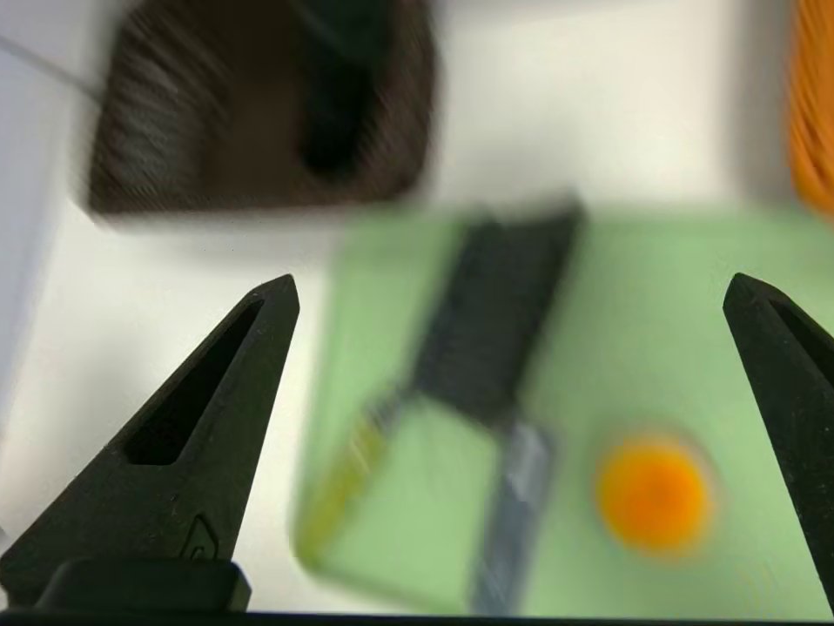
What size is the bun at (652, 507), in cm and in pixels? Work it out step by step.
Real size ≈ 6.0 cm
Endpoints: (650, 554), (656, 438)
Apparent size = √((656 − 650)² + (554 − 438)²) = 116 px
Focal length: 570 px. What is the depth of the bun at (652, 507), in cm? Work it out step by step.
Depth = focal length × real size / apparent size = 570 × 6.0 / 116 = 29.5 cm
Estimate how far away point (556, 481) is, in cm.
34.4
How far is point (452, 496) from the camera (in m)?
0.370
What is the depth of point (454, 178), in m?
0.416
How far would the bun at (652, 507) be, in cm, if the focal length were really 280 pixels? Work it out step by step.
Depth = focal length × real size / apparent size = 280 × 6.0 / 116 = 14.5 cm
